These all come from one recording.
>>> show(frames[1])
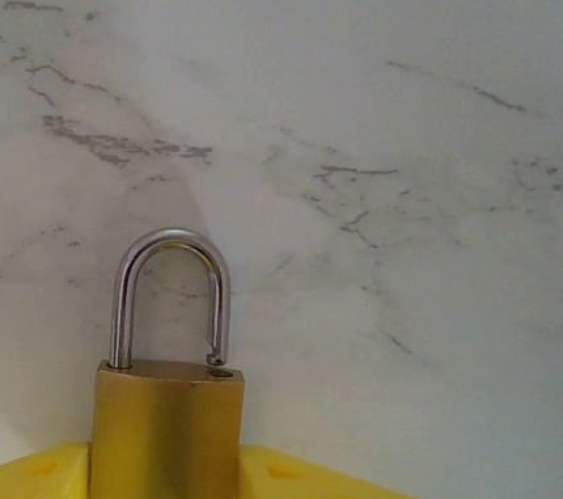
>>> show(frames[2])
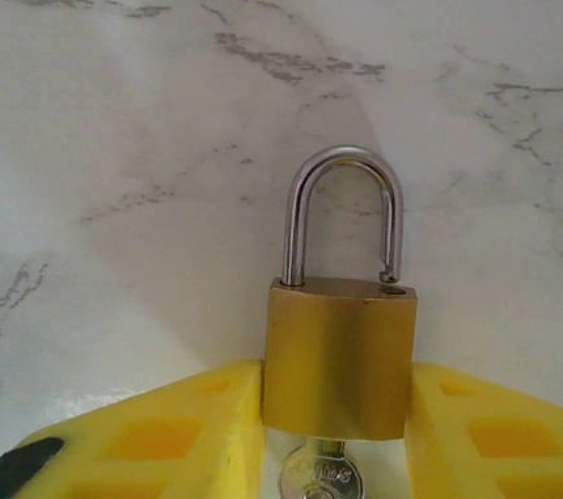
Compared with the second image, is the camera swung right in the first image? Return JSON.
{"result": "yes"}
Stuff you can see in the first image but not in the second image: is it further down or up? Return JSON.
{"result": "up"}
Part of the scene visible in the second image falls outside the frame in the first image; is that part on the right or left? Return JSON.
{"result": "left"}
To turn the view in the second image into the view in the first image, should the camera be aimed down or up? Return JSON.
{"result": "up"}
